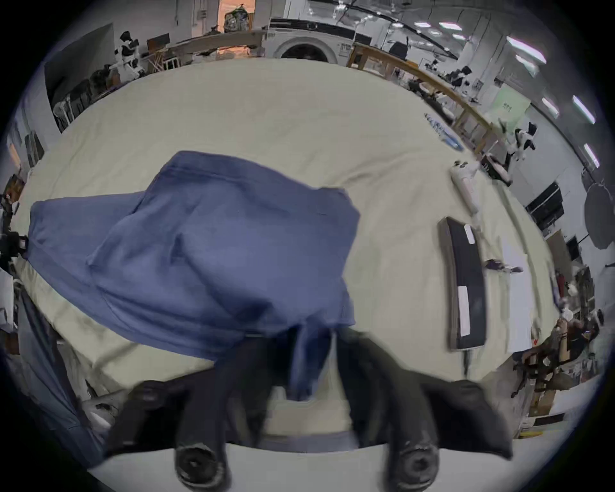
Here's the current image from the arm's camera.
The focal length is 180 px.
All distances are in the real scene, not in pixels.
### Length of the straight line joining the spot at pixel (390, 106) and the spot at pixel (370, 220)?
442 millimeters

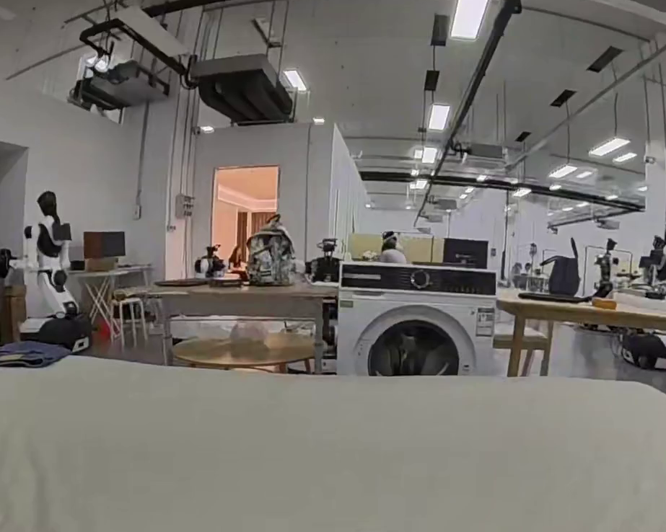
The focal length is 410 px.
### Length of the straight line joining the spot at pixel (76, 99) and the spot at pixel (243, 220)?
3569 millimeters

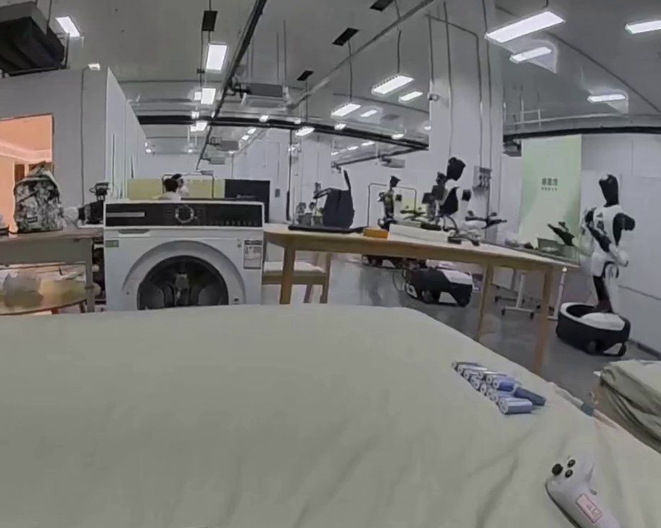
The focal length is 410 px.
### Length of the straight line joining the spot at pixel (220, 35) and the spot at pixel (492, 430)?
9805 millimeters

